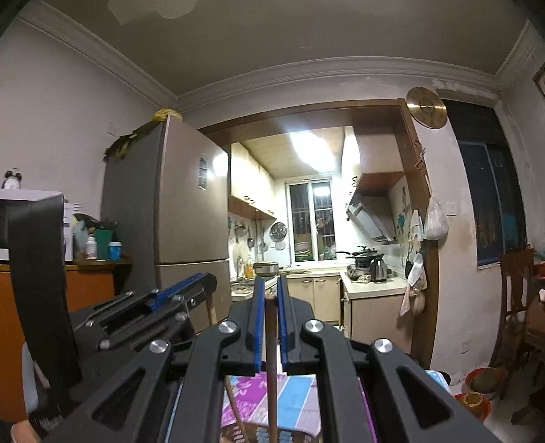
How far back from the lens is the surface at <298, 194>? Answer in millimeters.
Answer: The surface at <298, 194> sits about 3729 millimeters away.
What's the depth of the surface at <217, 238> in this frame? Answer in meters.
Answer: The camera is 1.242 meters from the surface at <217, 238>.
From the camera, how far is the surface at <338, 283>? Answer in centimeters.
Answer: Approximately 282.1 centimeters.
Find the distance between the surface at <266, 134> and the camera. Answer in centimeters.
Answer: The surface at <266, 134> sits about 173.9 centimeters away.
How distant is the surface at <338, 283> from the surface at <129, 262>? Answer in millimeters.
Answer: Looks like 2579 millimeters.
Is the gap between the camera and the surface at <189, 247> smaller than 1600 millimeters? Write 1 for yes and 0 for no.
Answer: 1
